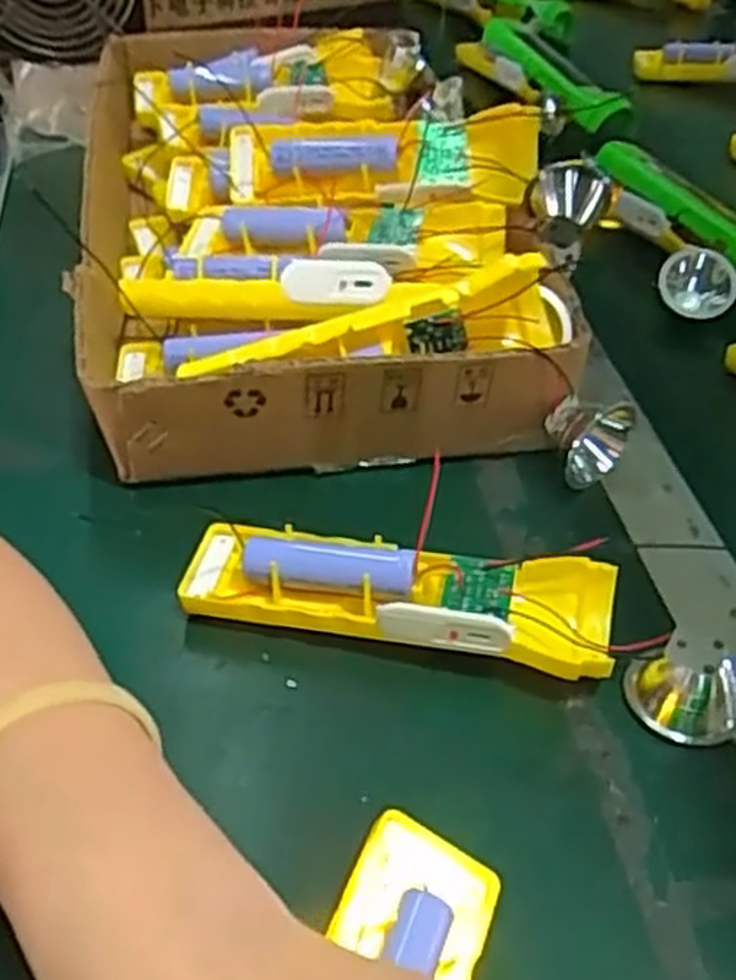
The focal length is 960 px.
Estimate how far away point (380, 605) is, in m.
0.35
